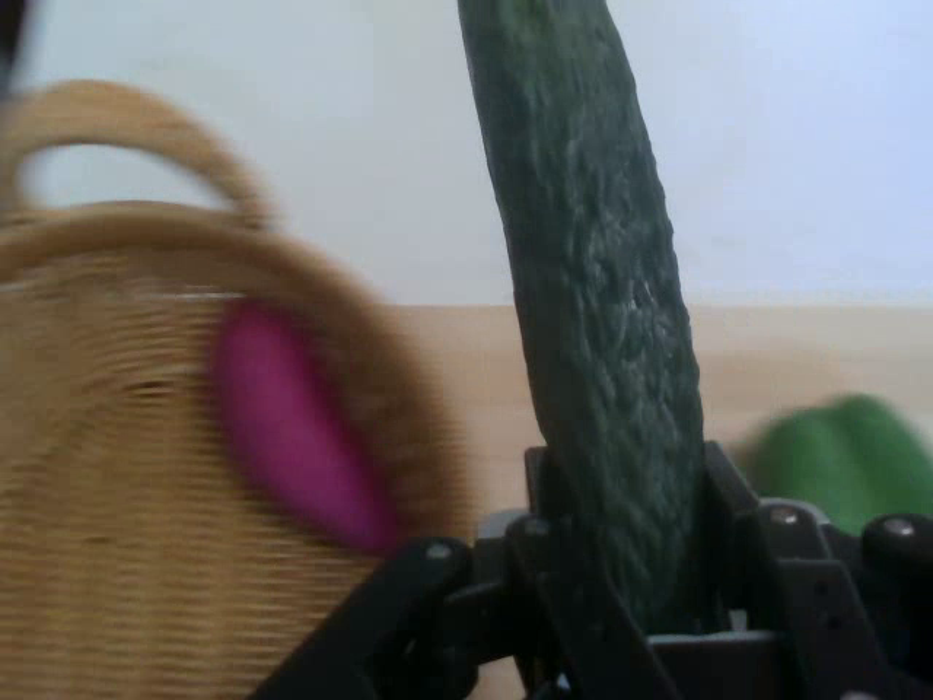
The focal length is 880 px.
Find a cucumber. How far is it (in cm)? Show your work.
Pixel: (598, 334)
Edges: (520, 319), (680, 287)
Size in pixels = √((680 - 520)² + (319 - 287)²) = 163 px
Real size ≈ 2.9 cm
Distance from the camera = focal length × real size / size in pixels = 880 × 2.9 / 163 = 15.7 cm
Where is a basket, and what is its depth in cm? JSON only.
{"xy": [133, 511], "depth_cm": 33.6}
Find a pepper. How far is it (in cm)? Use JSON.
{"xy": [846, 461], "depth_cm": 29.8}
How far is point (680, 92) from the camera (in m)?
0.418
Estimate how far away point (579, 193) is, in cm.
14.5
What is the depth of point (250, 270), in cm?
34.9
